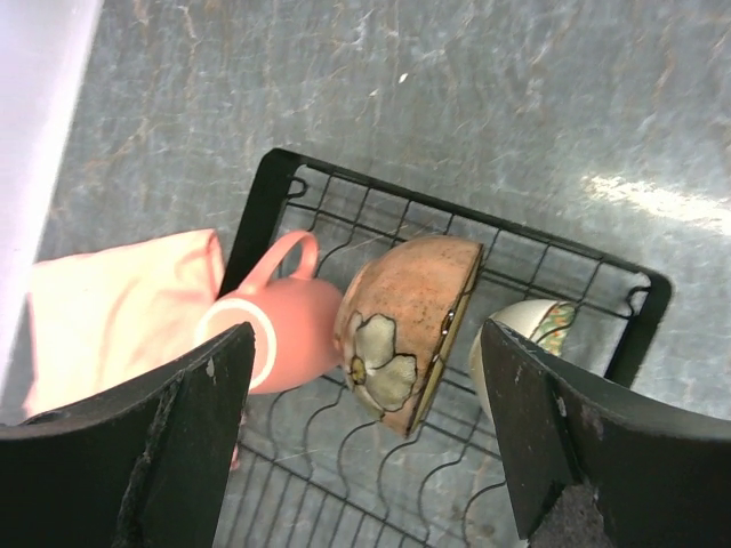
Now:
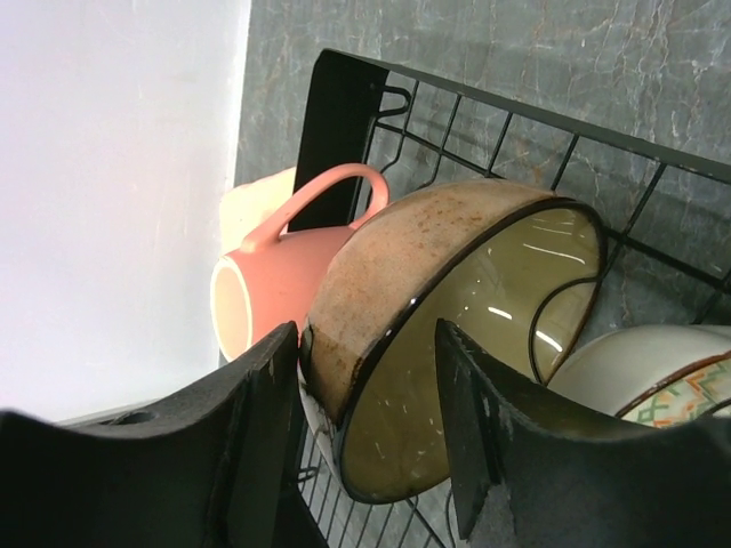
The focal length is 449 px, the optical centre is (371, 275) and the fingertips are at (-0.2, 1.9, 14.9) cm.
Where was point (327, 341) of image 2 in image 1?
[412, 319]
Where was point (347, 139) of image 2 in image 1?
[269, 213]
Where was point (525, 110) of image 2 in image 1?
[425, 199]
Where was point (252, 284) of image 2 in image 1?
[272, 317]
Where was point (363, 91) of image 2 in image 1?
[283, 179]
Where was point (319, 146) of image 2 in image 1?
[255, 217]
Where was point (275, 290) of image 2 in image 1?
[287, 323]
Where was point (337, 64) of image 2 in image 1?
[278, 157]
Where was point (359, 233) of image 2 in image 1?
[395, 264]
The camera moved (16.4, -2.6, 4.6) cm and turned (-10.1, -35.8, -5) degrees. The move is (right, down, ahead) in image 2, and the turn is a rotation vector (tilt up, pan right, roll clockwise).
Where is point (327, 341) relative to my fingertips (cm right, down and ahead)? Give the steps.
Match in image 1: (412, 319)
Lens distortion: small
Corrected for the turn = (412, 319) rotated by (10.1, 35.8, 5) degrees = (759, 258)
Shift in x = 759 − 327 = 432 px
Pixels from centre = 759 − 371 = 388 px
Depth = (focal length × move right − pixels from centre × move ahead) ÷ shift = (449 × 16.4 − 388 × 4.6) ÷ 432 = (7363.6 − 1784.8) ÷ 432 = 5578.8 ÷ 432 = 12.9 cm
Right of the camera = (x − centre x) × depth ÷ focal length = (327 − 371) × 12.9 ÷ 449 = -1.3 cm
Down from the camera = (y − centre y) × depth ÷ focal length = (341 − 275) × 12.9 ÷ 449 = 1.9 cm
Offset = (right, down, depth) − fingertips = (-1.3, 1.9, 12.9) − (-0.2, 1.9, 14.9) = (-1.1, 0.0, -2.0) cm
Is that point where the fingertips would close? maybe
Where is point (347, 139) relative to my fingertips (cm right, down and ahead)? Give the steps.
Match in image 1: (269, 213)
Lens distortion: small
Corrected for the turn = (269, 213) rotated by (10.1, 35.8, 5) degrees = (575, 124)
Shift in x = 575 − 347 = 228 px
Pixels from centre = 575 − 371 = 204 px
Depth = (focal length × move right − pixels from centre × move ahead) ÷ shift = (449 × 16.4 − 204 × 4.6) ÷ 228 = (7363.6 − 938.4) ÷ 228 = 6425.2 ÷ 228 = 28.2 cm
Right of the camera = (x − centre x) × depth ÷ focal length = (347 − 371) × 28.2 ÷ 449 = -1.5 cm
Down from the camera = (y − centre y) × depth ÷ focal length = (139 − 275) × 28.2 ÷ 449 = -8.5 cm
Offset = (right, down, depth) − fingertips = (-1.5, -8.5, 28.2) − (-0.2, 1.9, 14.9) = (-1.3, -10.4, 13.3) cm
Is that point where the fingertips would close? no
